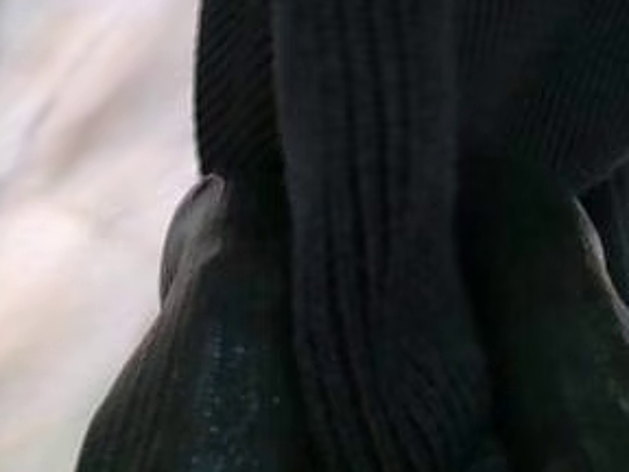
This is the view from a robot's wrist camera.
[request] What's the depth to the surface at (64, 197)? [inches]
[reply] 35.2
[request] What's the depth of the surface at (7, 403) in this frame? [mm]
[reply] 875
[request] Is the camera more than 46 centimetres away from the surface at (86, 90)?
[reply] Yes
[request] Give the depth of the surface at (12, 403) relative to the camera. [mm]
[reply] 874
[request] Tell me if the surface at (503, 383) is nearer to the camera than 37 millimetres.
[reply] No
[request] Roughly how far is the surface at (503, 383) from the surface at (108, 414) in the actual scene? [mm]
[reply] 27
